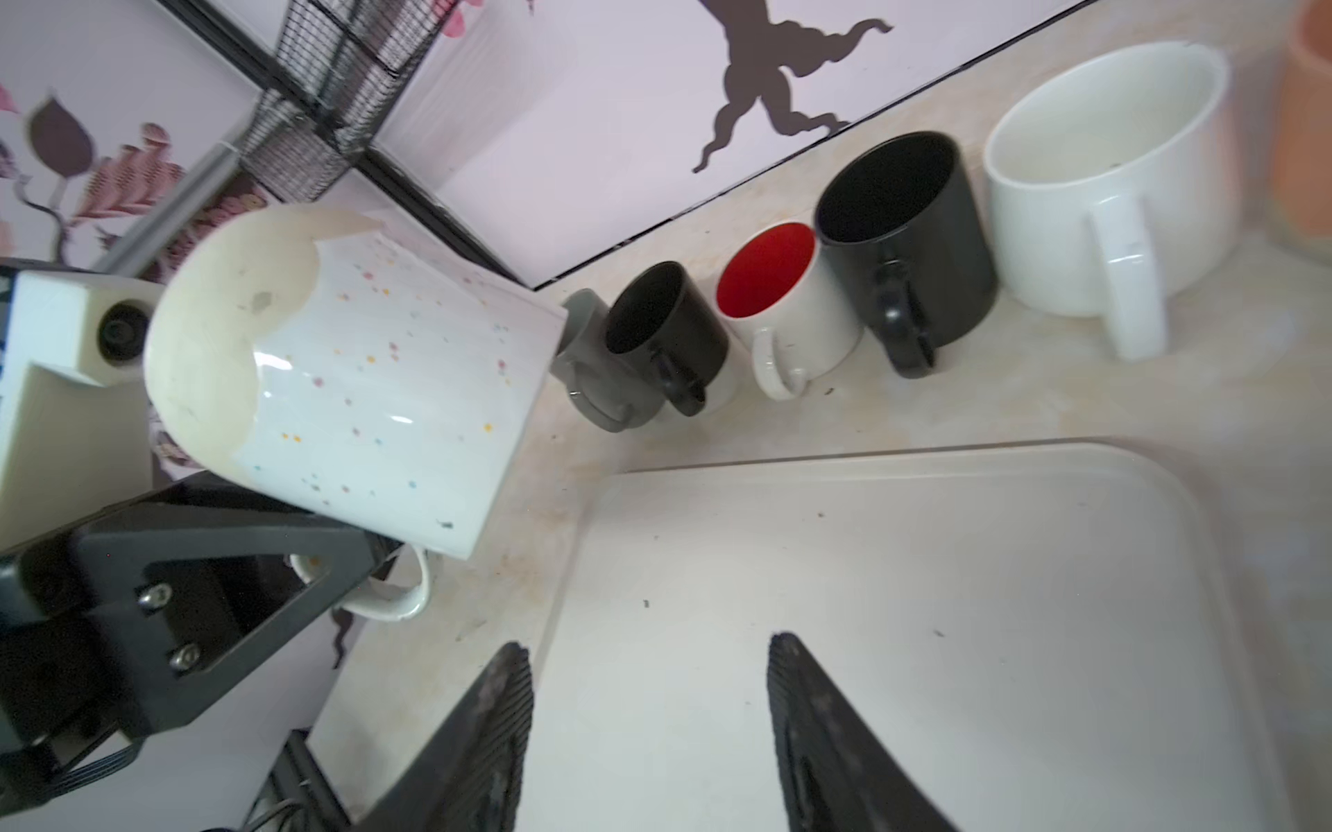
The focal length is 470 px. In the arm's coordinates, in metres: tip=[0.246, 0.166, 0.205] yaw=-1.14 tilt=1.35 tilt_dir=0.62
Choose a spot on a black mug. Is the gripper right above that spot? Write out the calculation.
Black mug: pixel (876, 252)
Where the gripper would land: (933, 790)
Error right in the image ~ 0.086 m (measured in the arm's xy plane; from this camera angle, the point appears left of the landing spot)
Error up in the image ~ 0.198 m
Image right, in the arm's axes = (cos(yaw), sin(yaw)) = (cos(-1.14), sin(-1.14)) = (0.418, -0.909)
Image up, in the arm's axes = (-sin(yaw), cos(yaw)) = (0.909, 0.418)
Move = error right * image right + error up * image up = 0.086 * (0.418, -0.909) + 0.198 * (0.909, 0.418) = (0.216, 0.005) m
New position = tip + move = (0.246, 0.166) + (0.216, 0.005) = (0.462, 0.171) m
Length of the move = sqrt(0.216**2 + 0.005**2) = 0.216 m
Lined up (within 0.02 m)? 0.216 >= 0.02, so no
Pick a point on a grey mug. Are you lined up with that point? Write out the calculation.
Grey mug: pixel (612, 396)
Where the gripper would land: (933, 790)
Error right in the image ~ -0.139 m
Error up in the image ~ 0.269 m
Image right, in the arm's axes = (cos(yaw), sin(yaw)) = (cos(-1.14), sin(-1.14)) = (0.418, -0.909)
Image up, in the arm's axes = (-sin(yaw), cos(yaw)) = (0.909, 0.418)
Move = error right * image right + error up * image up = -0.139 * (0.418, -0.909) + 0.269 * (0.909, 0.418) = (0.186, 0.239) m
New position = tip + move = (0.246, 0.166) + (0.186, 0.239) = (0.432, 0.405) m
Length of the move = sqrt(0.186**2 + 0.239**2) = 0.303 m
Lined up (within 0.02 m)? 0.303 >= 0.02, so no
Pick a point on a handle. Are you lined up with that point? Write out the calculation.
Handle: pixel (1135, 299)
Where the gripper would land: (933, 790)
Error right in the image ~ 0.154 m
Error up in the image ~ 0.129 m
Image right, in the arm's axes = (cos(yaw), sin(yaw)) = (cos(-1.14), sin(-1.14)) = (0.418, -0.909)
Image up, in the arm's axes = (-sin(yaw), cos(yaw)) = (0.909, 0.418)
Move = error right * image right + error up * image up = 0.154 * (0.418, -0.909) + 0.129 * (0.909, 0.418) = (0.182, -0.086) m
New position = tip + move = (0.246, 0.166) + (0.182, -0.086) = (0.428, 0.080) m
Length of the move = sqrt(0.182**2 + (-0.086)**2) = 0.201 m
Lined up (within 0.02 m)? 0.201 >= 0.02, so no
